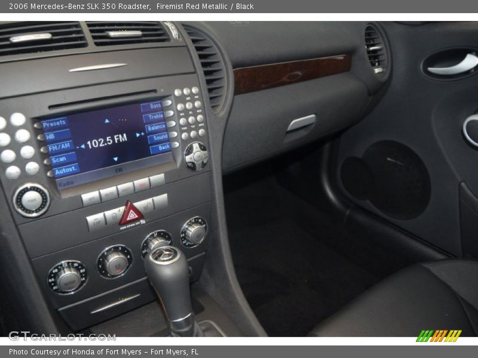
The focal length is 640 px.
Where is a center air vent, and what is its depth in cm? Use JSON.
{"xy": [210, 65], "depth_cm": 93.4}
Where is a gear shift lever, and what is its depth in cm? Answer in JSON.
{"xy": [172, 289], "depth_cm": 81.0}
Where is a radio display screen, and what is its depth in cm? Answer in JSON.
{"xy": [106, 142], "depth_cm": 81.6}
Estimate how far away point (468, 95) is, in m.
1.117
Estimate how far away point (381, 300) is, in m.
0.911
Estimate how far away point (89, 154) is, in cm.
80.8
